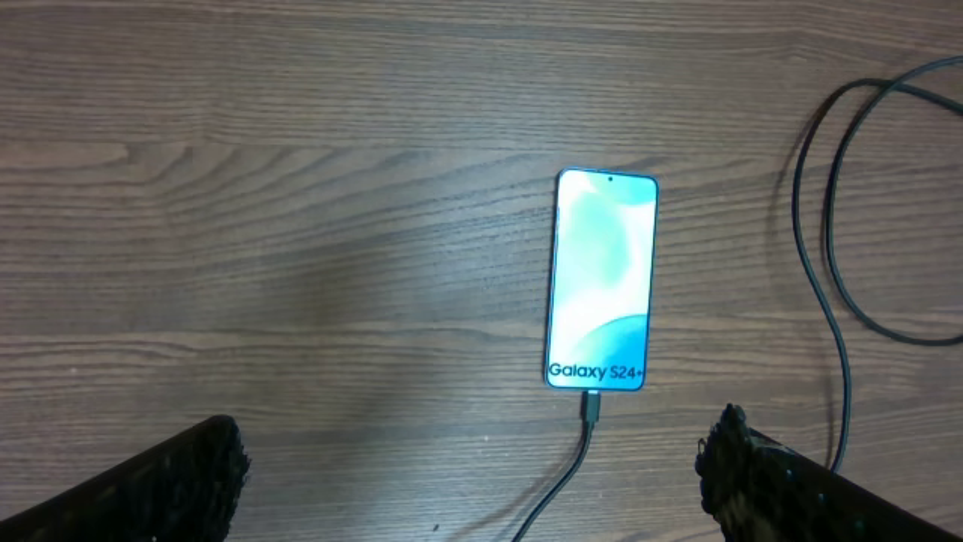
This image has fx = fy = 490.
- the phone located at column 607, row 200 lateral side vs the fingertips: right
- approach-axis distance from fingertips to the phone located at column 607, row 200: 10.6 in
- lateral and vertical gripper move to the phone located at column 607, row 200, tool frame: 3.5 in to the right; 1.5 in down
